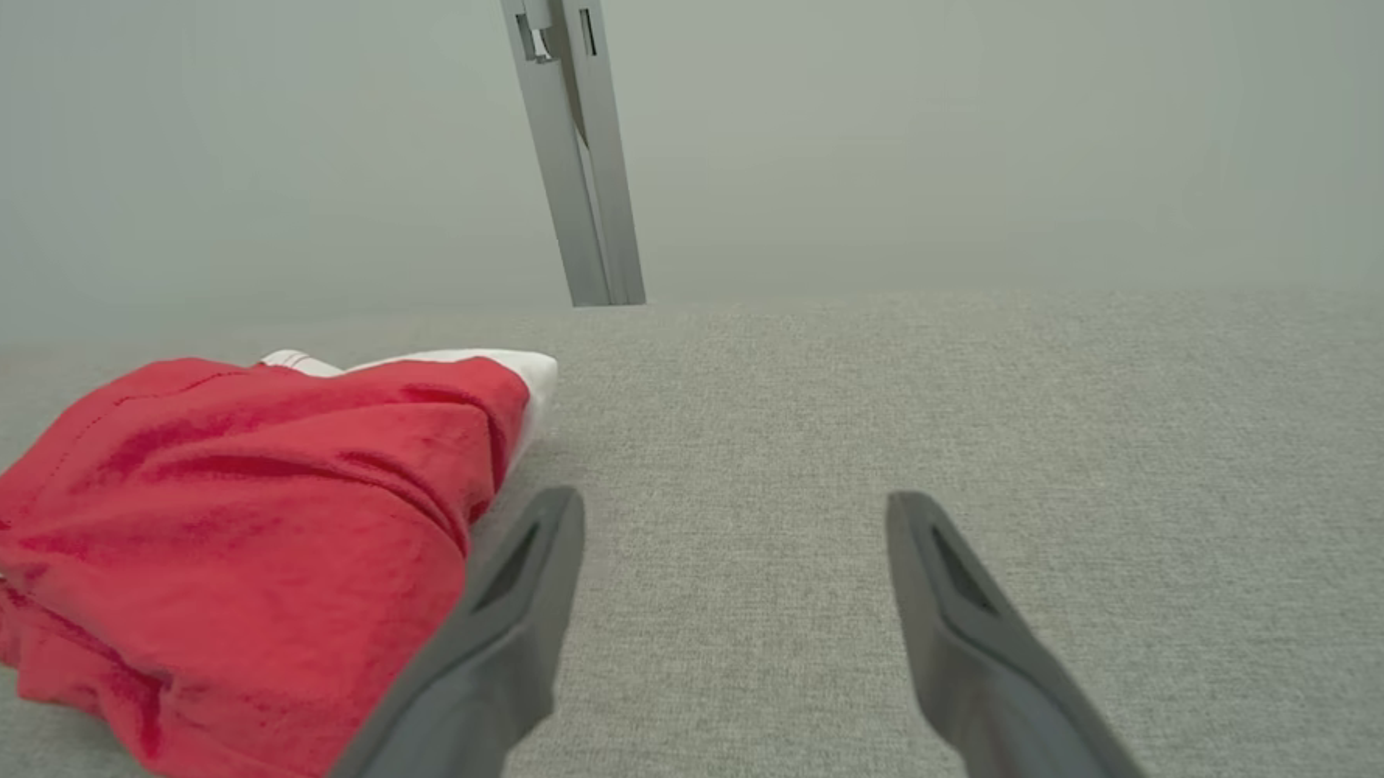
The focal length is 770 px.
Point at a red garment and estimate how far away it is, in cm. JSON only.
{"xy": [220, 526], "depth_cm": 21.2}
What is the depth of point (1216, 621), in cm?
21.7
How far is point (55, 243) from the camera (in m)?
0.794
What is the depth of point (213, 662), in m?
0.185
